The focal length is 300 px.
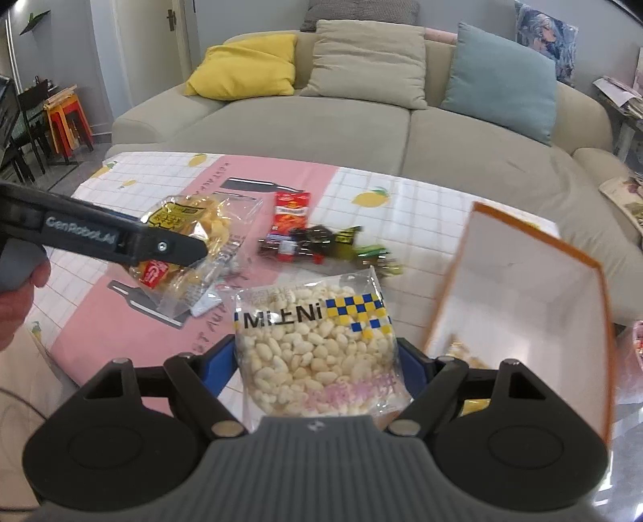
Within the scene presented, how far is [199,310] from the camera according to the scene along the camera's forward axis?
14.31 inches

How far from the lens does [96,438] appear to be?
0.141 ft

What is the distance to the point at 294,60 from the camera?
3.352ft

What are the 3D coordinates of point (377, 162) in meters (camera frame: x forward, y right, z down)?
(0.647, 0.134, -0.245)

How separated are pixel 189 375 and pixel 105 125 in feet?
9.160

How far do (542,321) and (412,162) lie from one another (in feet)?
1.522

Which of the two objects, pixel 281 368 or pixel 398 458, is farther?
pixel 281 368

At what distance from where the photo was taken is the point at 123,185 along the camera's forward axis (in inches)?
23.95

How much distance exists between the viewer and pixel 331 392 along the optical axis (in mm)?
116

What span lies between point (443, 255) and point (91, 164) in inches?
98.57

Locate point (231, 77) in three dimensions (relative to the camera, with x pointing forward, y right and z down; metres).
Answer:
(0.932, -0.328, -0.728)

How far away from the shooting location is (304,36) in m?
0.997

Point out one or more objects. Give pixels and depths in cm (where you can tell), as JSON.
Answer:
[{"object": "red snack packet", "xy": [291, 211], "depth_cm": 48.8}, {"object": "beige sofa", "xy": [361, 129], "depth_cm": 74.6}, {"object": "clear puffed-rice packet", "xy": [317, 345]}, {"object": "orange box", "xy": [522, 289], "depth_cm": 37.1}]

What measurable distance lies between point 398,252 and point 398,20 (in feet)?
3.678

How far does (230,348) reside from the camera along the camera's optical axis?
11.9cm

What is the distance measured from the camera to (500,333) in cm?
33.6

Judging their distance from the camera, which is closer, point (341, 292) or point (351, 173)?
point (341, 292)

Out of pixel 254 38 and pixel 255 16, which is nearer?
pixel 254 38
